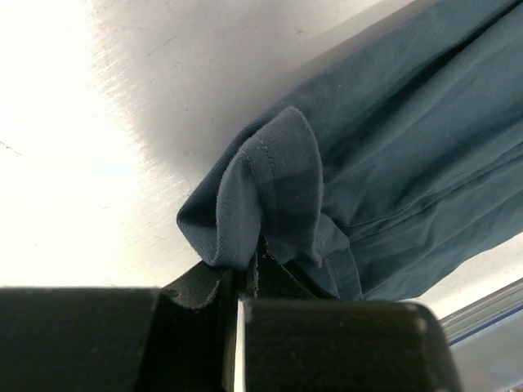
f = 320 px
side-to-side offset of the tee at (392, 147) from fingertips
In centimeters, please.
right 7.7
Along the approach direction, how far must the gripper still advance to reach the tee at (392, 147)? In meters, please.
0.052
